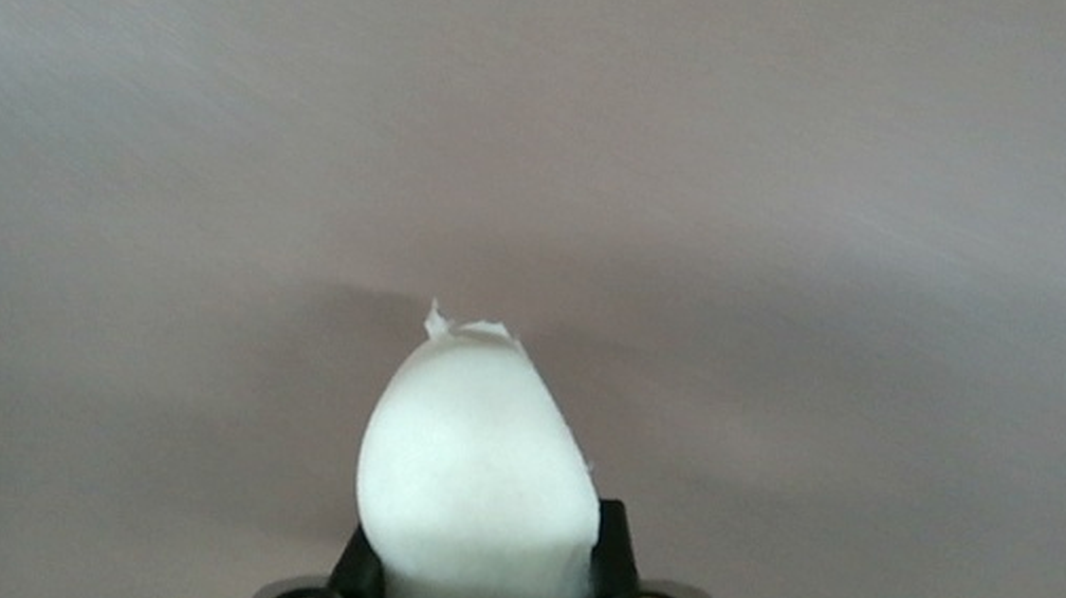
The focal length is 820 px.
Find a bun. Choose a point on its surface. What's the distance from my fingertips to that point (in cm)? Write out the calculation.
Where the fingertips would meet: pixel (494, 576), depth ≈ 16.4 cm
Bun: pixel (476, 520), depth ≈ 13.4 cm
Forward = object depth - fingertip depth = 13.4 - 16.4 = -3.0 cm
Right of the fingertips ≈ -0.1 cm
Down from the fingertips ≈ -2.1 cm
Distance = √(forward² + right² + down²) = √((-3.0)² + (-0.1)² + (-2.1)²) = 3.7 cm
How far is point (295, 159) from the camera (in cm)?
18.3
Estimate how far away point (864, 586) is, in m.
0.205
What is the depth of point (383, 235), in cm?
18.6
